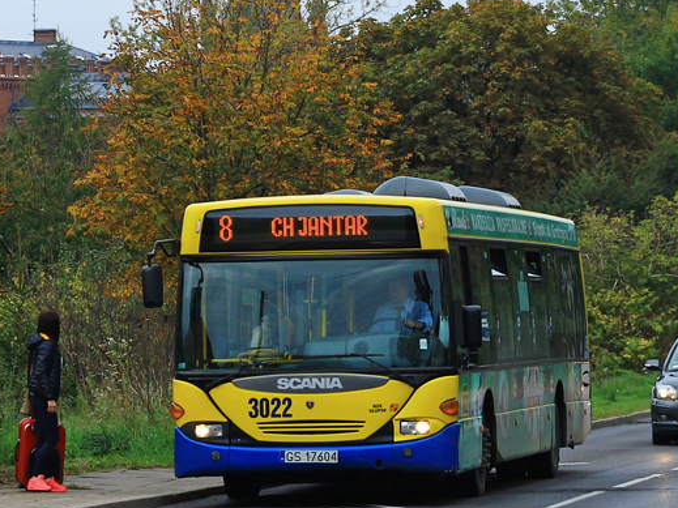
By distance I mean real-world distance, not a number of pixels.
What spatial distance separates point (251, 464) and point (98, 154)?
40.7ft

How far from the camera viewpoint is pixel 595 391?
46.6 meters

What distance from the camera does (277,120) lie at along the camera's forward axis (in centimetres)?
2857

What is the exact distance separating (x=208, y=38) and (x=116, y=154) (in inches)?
109

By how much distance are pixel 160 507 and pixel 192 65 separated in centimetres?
1216

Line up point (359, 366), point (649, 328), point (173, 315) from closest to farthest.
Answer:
point (359, 366) < point (173, 315) < point (649, 328)

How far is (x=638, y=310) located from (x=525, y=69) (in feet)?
37.2

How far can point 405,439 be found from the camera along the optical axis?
1793cm

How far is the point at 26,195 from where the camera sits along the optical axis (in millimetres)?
47572

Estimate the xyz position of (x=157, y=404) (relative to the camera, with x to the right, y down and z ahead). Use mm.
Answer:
(-2491, 2061, 25989)

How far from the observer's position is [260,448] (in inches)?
712

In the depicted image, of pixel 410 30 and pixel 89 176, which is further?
pixel 410 30

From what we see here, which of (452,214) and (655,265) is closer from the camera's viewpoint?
(452,214)

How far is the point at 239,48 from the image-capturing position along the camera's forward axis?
30077mm

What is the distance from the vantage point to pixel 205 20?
31.8 metres

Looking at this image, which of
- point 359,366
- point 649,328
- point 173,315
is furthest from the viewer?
point 649,328

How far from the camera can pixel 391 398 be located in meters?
17.9

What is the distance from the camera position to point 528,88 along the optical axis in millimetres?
58758

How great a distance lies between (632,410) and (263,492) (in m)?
20.5

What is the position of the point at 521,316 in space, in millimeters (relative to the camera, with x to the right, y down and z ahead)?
(2042, 699, 21298)

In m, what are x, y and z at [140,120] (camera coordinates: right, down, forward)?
(-3.10, -2.08, 29.52)

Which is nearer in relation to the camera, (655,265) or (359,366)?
(359,366)

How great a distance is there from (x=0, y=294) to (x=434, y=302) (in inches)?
297
